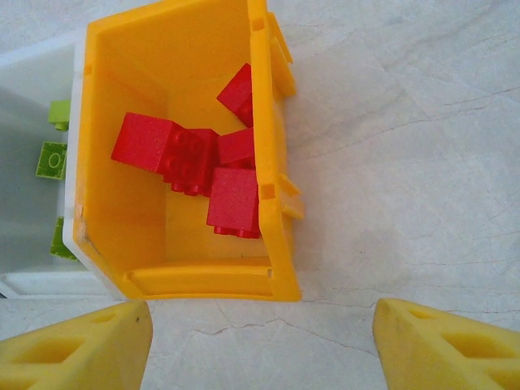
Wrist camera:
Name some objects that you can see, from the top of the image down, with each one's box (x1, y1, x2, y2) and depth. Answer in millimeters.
- yellow plastic bin: [72, 0, 303, 301]; 224 mm
- white plastic bin: [0, 31, 108, 298]; 243 mm
- red toy block: [217, 63, 254, 128]; 211 mm
- green toy block: [48, 100, 71, 132]; 263 mm
- red toy block: [111, 112, 200, 173]; 187 mm
- red toy block: [218, 128, 255, 169]; 205 mm
- red toy block: [164, 129, 219, 197]; 208 mm
- green toy block: [36, 141, 67, 180]; 274 mm
- red toy block: [206, 167, 261, 238]; 198 mm
- green toy block: [50, 217, 77, 260]; 257 mm

